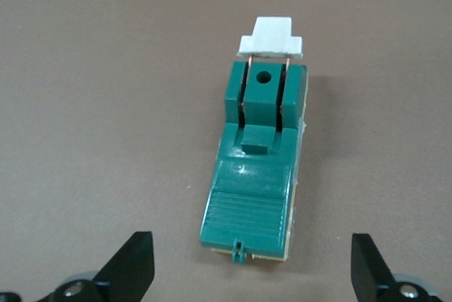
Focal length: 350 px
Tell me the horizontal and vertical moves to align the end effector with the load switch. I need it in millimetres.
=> 2 mm right, then 37 mm up
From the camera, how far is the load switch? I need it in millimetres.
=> 193 mm
